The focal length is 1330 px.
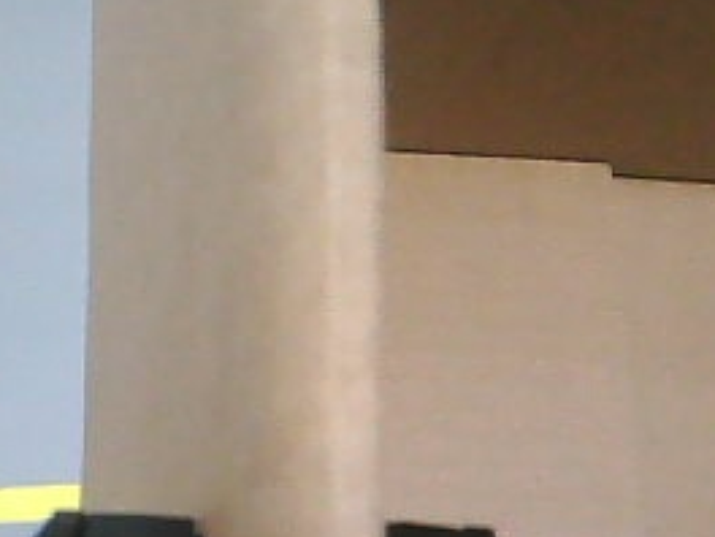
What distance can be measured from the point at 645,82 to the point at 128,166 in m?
0.190

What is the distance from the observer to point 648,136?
14.72 inches

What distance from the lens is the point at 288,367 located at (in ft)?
0.311

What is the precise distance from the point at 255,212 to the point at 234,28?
1.9cm

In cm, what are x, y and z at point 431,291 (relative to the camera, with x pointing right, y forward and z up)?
(2.0, 36.0, -0.6)

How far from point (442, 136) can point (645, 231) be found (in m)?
0.067

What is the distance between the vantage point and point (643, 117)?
0.364m

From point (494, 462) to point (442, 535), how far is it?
24.4 cm

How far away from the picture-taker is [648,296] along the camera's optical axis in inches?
14.89

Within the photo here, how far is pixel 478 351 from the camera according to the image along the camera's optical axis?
0.358 meters

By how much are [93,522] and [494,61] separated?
0.244m

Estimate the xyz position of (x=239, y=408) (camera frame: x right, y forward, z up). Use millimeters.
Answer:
(-9, 104, -11)

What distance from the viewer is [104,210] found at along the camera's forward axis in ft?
0.752

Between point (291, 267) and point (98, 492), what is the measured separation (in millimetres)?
126

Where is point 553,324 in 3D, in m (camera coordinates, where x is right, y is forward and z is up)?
(0.053, 0.366, -0.015)

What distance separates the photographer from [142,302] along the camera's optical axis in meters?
0.165

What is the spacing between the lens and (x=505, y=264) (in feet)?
1.213

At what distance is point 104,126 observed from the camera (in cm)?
23.8
